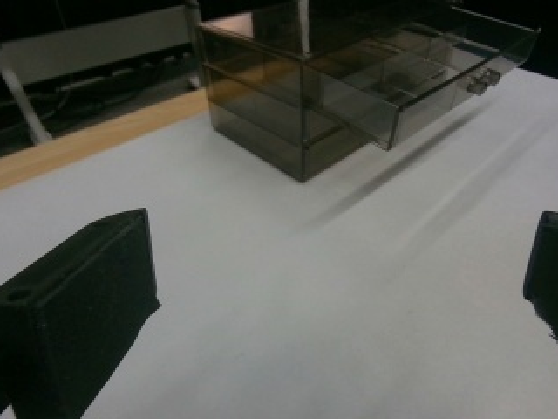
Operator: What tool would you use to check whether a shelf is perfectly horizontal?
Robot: A spirit level
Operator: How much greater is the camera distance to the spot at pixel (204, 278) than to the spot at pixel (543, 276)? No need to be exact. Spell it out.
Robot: Seven inches.
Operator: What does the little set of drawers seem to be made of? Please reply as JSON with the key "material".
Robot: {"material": "clear smoky plastic"}
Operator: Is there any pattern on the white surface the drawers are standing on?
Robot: No, it looks plain white, with just some soft shadows across it.
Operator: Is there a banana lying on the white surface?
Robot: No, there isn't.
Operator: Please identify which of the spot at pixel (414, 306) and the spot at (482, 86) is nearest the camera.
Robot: The spot at pixel (414, 306).
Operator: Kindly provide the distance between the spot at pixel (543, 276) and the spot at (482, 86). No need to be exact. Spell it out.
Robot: Nine inches.
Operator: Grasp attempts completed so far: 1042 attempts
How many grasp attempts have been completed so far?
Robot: 1042 attempts
